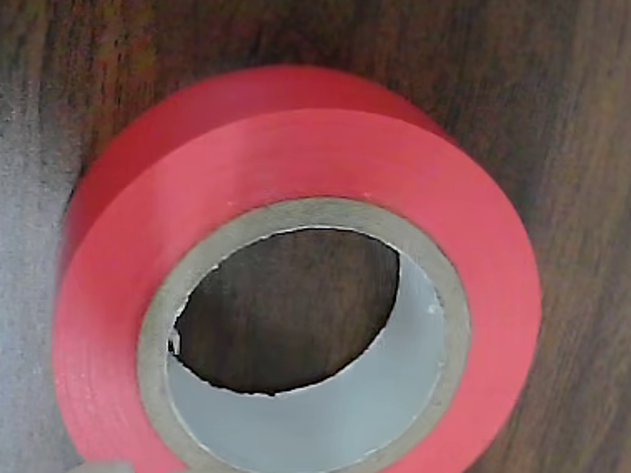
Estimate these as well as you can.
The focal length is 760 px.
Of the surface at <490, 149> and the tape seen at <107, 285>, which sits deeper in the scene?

The surface at <490, 149> is further.

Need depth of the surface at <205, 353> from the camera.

173 mm.

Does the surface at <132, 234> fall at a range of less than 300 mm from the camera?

yes

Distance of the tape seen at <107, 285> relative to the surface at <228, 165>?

Roughly 29 mm in a straight line.

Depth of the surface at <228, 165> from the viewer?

Close to 125 mm.

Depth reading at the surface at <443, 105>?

Maybe 166 mm.

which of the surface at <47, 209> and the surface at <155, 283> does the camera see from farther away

I'd go with the surface at <47, 209>.

